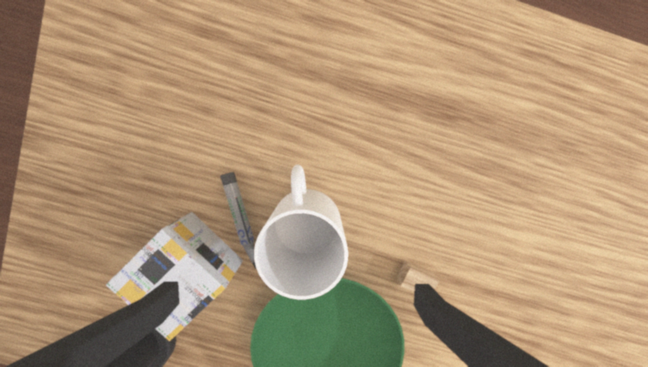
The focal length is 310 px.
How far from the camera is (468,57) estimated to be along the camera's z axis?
37.5 cm

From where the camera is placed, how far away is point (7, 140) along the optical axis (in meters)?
1.217

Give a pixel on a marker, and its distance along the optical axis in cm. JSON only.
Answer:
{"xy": [239, 213], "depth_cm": 38.3}

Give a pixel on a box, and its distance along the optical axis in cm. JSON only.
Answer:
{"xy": [183, 263], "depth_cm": 32.8}

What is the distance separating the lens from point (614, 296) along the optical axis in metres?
0.422

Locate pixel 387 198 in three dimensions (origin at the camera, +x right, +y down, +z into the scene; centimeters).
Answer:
(8.1, 1.9, 39.9)

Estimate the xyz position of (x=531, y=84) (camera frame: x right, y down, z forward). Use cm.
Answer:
(25.4, -12.1, 38.0)

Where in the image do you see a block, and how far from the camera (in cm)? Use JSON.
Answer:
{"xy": [415, 276], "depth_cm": 39.0}

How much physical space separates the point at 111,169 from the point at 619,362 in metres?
0.737

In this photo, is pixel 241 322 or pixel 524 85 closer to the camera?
pixel 524 85

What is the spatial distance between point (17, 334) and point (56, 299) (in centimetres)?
7.9

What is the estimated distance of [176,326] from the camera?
33.8cm

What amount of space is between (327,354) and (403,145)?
301 mm

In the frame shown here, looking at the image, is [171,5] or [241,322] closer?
[171,5]

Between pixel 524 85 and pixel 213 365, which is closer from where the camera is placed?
pixel 524 85

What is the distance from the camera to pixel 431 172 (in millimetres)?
395

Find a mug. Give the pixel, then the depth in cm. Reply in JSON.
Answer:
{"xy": [302, 243], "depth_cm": 40.3}

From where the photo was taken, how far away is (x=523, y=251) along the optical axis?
412 millimetres

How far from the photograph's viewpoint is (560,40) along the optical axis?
373 millimetres

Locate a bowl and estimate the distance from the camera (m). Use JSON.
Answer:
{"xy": [328, 330], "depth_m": 0.422}

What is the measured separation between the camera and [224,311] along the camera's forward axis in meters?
0.421

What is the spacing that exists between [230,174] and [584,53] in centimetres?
45.3
